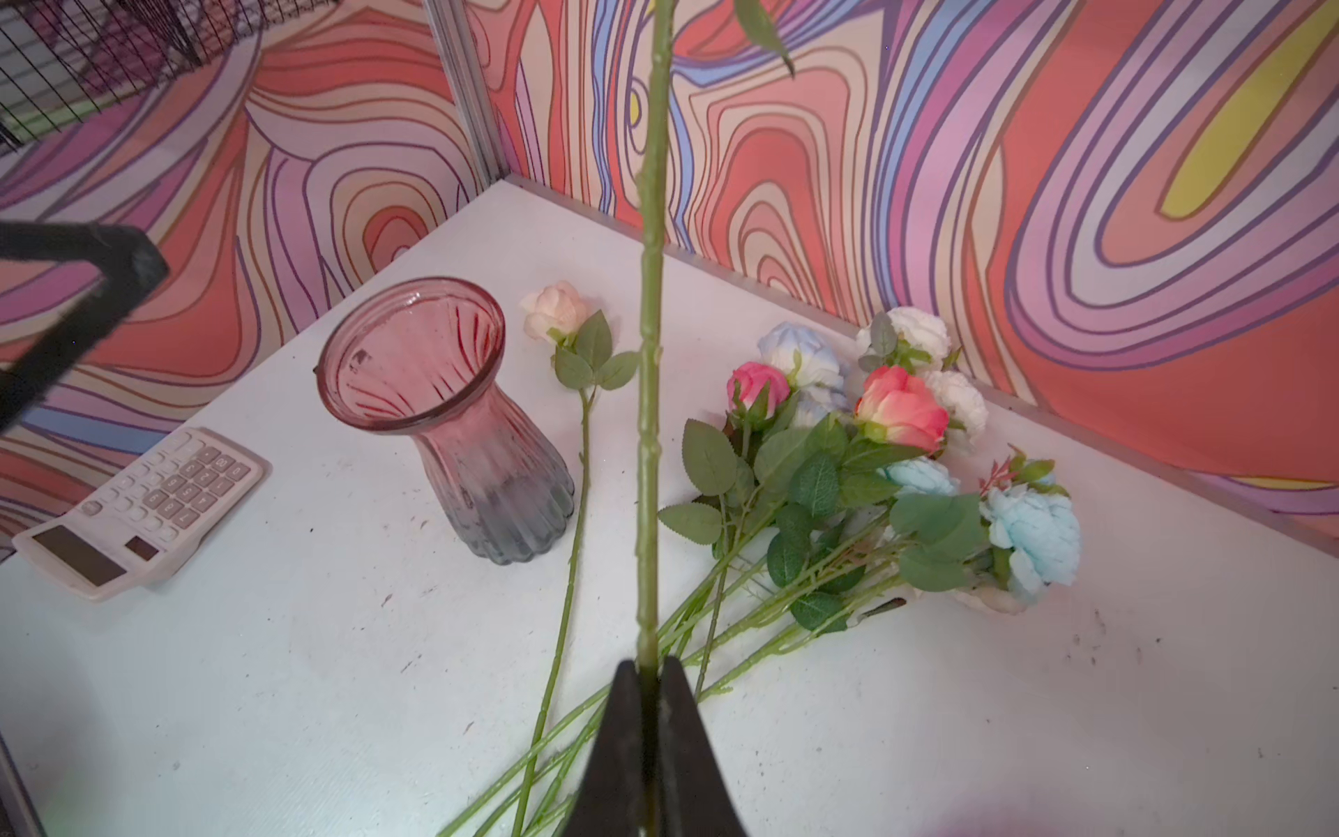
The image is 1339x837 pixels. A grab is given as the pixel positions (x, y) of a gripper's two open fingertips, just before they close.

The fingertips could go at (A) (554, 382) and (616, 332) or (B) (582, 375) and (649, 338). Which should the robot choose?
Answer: A

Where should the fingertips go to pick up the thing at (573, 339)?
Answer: [[513, 318], [593, 308]]

